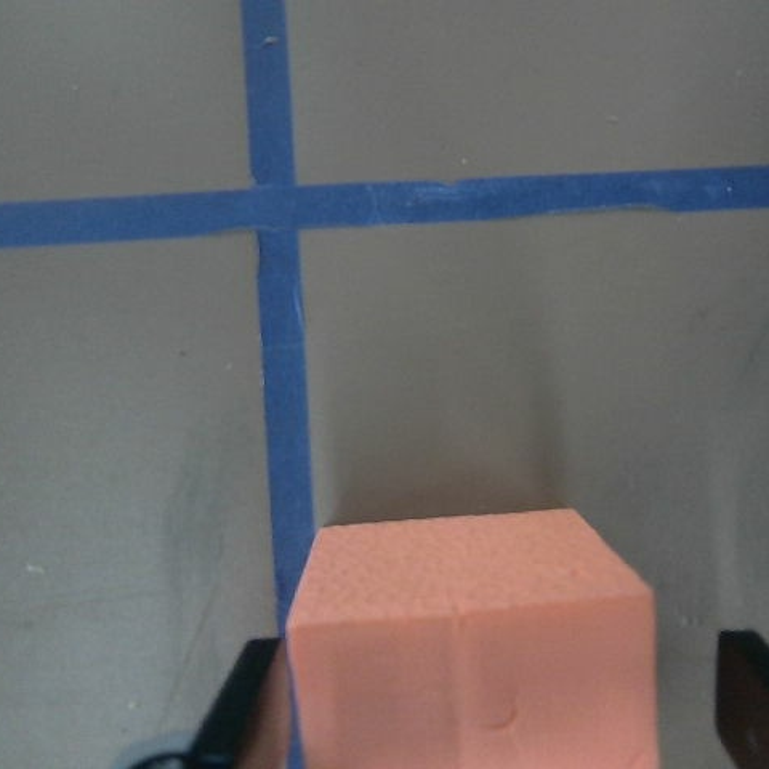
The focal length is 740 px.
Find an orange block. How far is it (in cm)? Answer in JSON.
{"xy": [476, 641], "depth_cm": 11.6}
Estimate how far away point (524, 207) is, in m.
0.17
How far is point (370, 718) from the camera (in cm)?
11.5
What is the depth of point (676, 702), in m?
0.18
